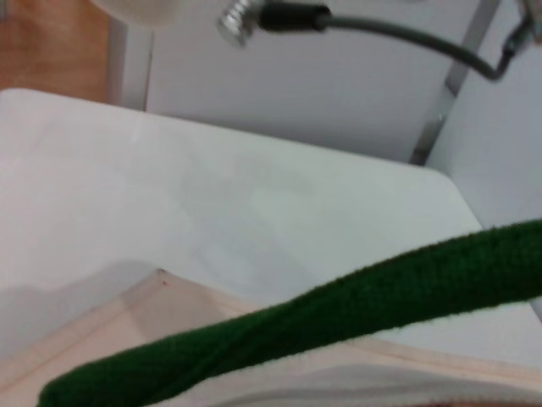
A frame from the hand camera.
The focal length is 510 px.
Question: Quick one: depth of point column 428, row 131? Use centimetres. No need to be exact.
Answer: about 73 centimetres

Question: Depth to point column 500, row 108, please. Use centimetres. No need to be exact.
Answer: about 60 centimetres

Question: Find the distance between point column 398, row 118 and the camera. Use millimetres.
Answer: about 708 millimetres

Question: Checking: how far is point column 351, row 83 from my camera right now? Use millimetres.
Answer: about 673 millimetres

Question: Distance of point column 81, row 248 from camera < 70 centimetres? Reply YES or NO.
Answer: YES

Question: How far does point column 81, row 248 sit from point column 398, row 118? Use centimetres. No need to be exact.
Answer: about 46 centimetres

